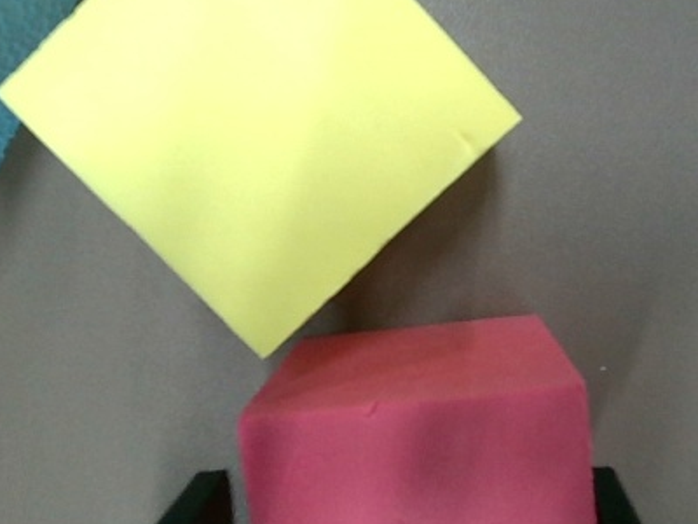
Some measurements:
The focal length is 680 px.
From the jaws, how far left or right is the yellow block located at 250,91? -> left by 2.2 centimetres
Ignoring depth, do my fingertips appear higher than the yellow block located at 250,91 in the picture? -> no
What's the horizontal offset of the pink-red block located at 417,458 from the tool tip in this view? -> right by 0.5 centimetres
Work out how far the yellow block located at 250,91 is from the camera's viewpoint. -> about 10.9 centimetres
